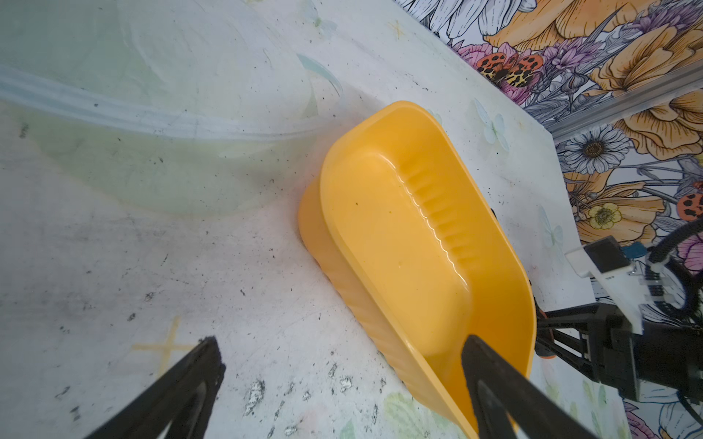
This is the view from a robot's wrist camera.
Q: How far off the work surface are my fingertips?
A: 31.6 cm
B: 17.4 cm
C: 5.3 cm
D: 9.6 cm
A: D
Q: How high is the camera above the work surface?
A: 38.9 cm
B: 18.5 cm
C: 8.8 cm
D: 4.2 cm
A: B
